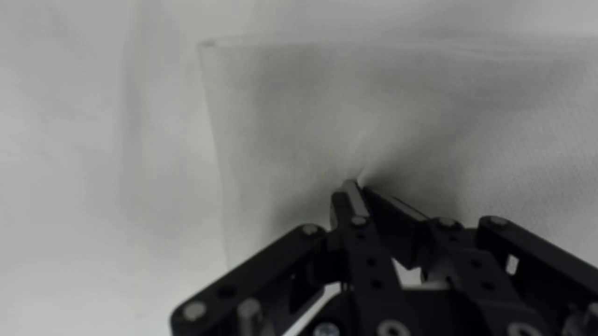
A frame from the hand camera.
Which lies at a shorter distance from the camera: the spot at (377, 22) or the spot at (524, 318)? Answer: The spot at (524, 318)
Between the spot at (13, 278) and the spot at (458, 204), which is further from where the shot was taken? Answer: The spot at (13, 278)
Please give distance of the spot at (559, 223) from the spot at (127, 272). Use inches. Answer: 10.8 inches
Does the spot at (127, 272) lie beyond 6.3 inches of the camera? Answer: Yes
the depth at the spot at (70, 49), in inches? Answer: 8.1 inches
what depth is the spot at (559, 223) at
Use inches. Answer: 6.2 inches
